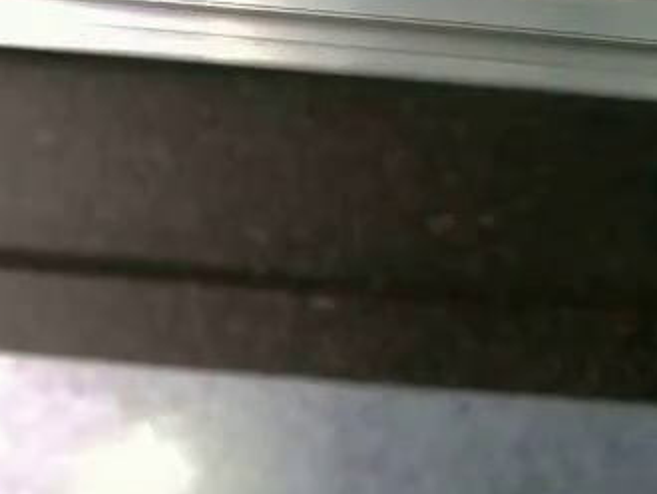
camera depth of the surface at (518, 18) (millimetres) = 203
the surface at (566, 0)/the surface at (369, 469) closer to camera = surface at (369, 469)
the surface at (227, 38)–the surface at (247, 281) distance (millimetres) = 191
depth to the surface at (391, 433) (millimetres) = 33
measured depth of the surface at (227, 38) (millimetres) = 215
straight-line distance the surface at (391, 433) to the surface at (245, 355) (millimetres) = 7
